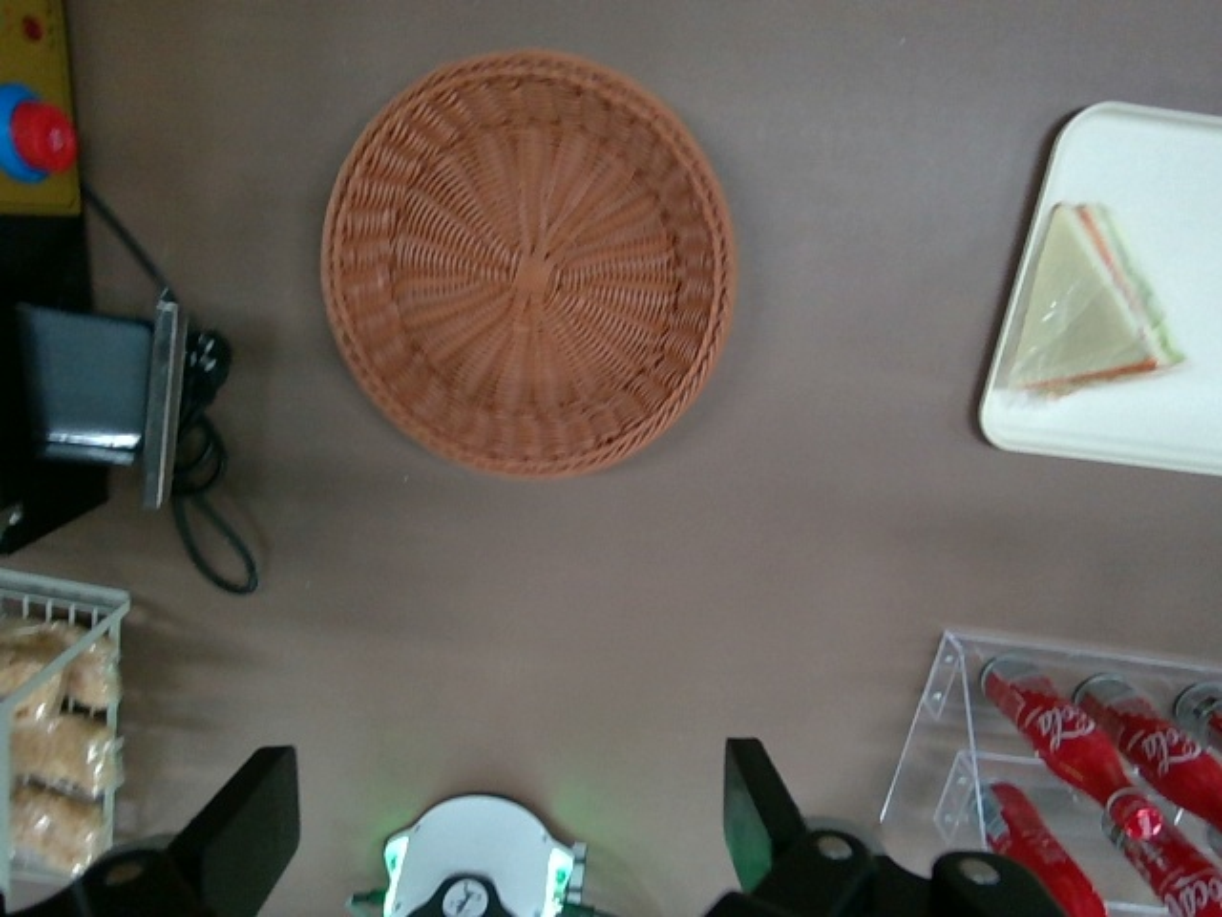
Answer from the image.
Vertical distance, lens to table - 60 cm
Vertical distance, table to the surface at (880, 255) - 0 cm
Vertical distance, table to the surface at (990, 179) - 0 cm
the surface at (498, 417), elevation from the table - 2 cm
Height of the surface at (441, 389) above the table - 2 cm
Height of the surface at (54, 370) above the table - 7 cm
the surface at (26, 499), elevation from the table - 9 cm
